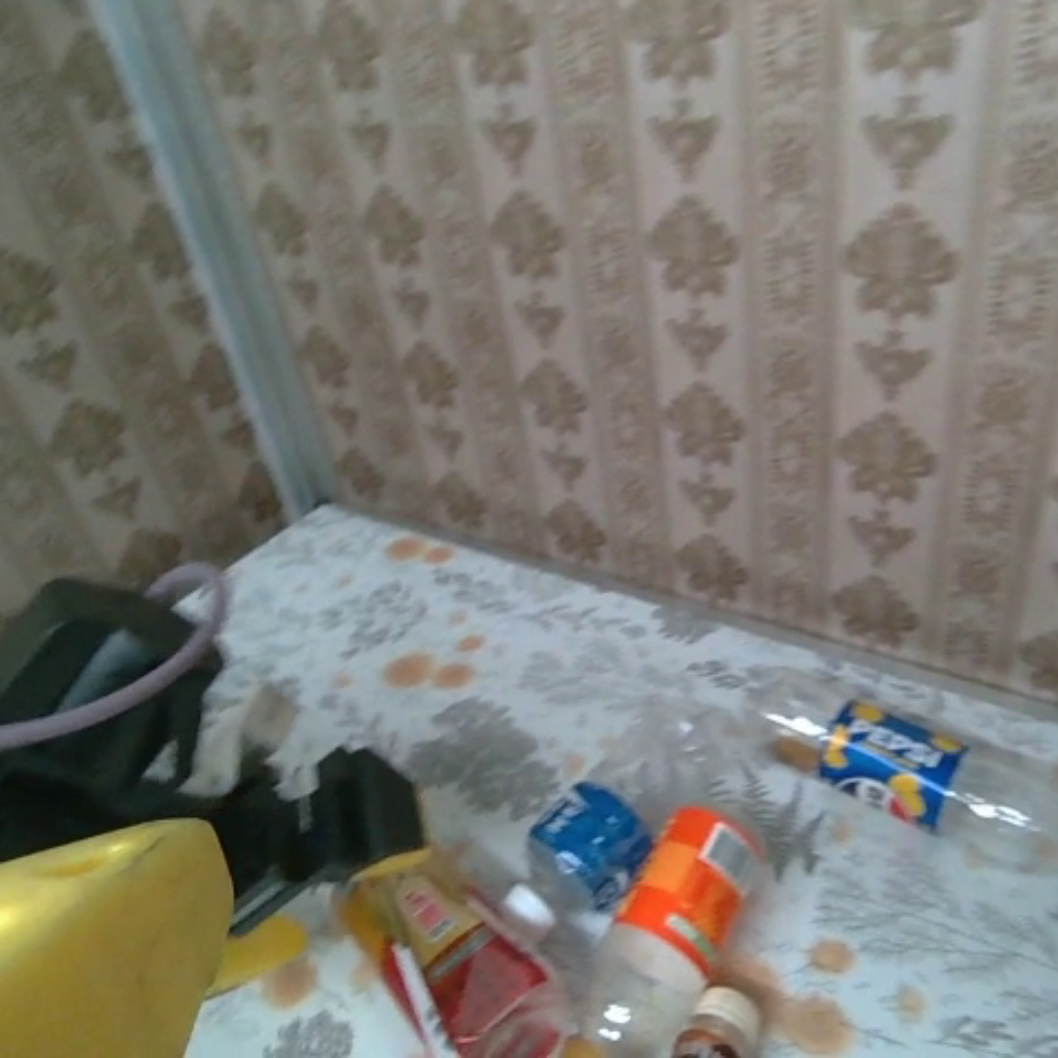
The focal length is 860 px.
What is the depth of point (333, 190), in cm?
73.1
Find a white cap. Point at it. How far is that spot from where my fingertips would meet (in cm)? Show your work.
Where the fingertips would meet: at (652, 856), depth ≈ 9.3 cm
White cap: at (726, 1003), depth ≈ 42.4 cm
Ahead = object depth - fingertip depth = 42.4 - 9.3 = 33.1 cm
Right of the fingertips ≈ 4.1 cm
Down from the fingertips ≈ 20.0 cm
Total distance = √(ahead² + right² + down²) = √(33.1² + 4.1² + 20.0²) = 38.9 cm
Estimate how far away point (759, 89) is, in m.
0.508
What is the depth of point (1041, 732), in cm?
58.1
